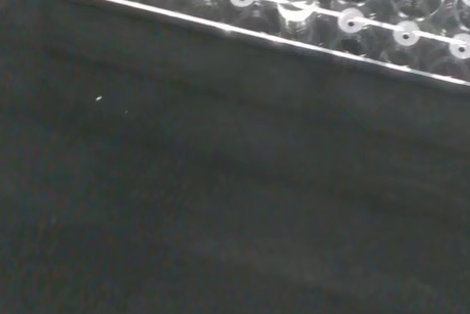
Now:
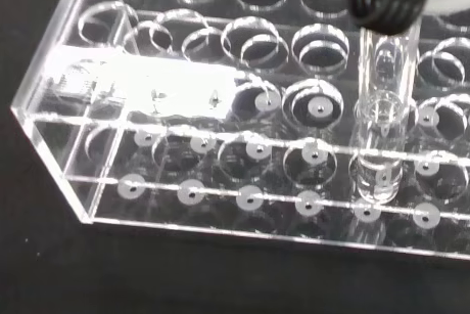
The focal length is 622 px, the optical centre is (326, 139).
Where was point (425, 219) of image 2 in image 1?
[350, 24]
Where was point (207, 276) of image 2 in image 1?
[143, 49]
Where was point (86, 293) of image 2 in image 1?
[35, 48]
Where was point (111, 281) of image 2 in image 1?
[58, 41]
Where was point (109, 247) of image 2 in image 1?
[59, 11]
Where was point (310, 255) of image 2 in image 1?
[238, 43]
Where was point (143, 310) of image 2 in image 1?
[83, 70]
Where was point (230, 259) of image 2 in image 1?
[165, 37]
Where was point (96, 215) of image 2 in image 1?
out of view
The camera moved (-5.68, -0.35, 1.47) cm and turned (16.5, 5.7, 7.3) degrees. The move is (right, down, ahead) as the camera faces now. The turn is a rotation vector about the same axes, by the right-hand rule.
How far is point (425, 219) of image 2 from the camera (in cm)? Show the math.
In image 1: (350, 24)
Lens distortion: small
Corrected for the turn = (350, 24) rotated by (-16.5, -5.7, -7.3) degrees = (285, 206)
Parallax in x = 285 - 425 = -140 px
Pixels from centre = 285 - 326 = -41 px
Depth = (focal length · move right - pixels from centre · move ahead) / parallax = (622 · (-5.68) - (-41) · 1.47) / (-140) = (-3532.96 - (-60.27)) / (-140) = -3472.69 / (-140) = 24.8 cm
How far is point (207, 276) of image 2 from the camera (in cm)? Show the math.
In image 1: (143, 49)
Lens distortion: small
Corrected for the turn = (143, 49) rotated by (-16.5, -5.7, -7.3) degrees = (73, 258)
Parallax in x = 73 - 207 = -134 px
Pixels from centre = 73 - 326 = -253 px
Depth = (focal length · move right - pixels from centre · move ahead) / parallax = (622 · (-5.68) - (-253) · 1.47) / (-134) = (-3532.96 - (-371.91)) / (-134) = -3161.05 / (-134) = 23.6 cm
